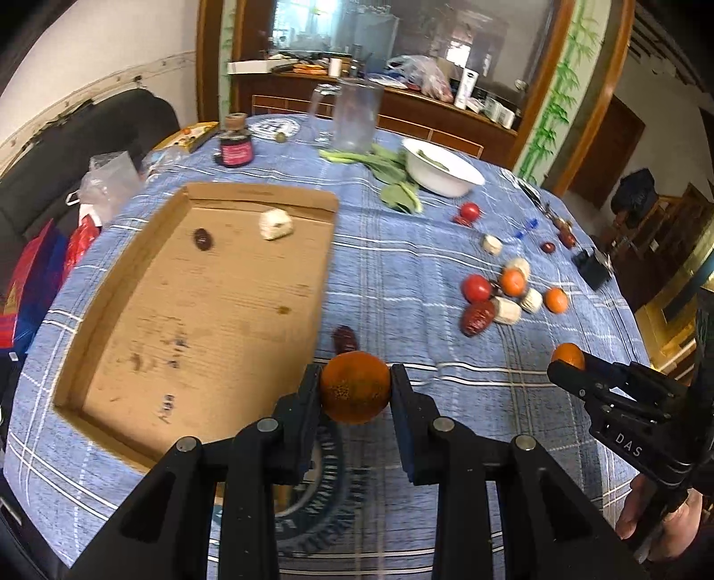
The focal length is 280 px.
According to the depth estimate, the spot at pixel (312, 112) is 37.8cm from the camera.
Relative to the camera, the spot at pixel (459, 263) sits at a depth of 31.7cm.
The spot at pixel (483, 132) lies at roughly 77.7cm from the camera.
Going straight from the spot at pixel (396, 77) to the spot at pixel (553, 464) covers 123.6cm.
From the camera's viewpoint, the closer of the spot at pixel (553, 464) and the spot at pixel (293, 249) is the spot at pixel (553, 464).
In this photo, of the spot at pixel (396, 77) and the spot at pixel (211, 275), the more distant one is the spot at pixel (396, 77).
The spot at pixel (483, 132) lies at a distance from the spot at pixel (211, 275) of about 99.4cm.
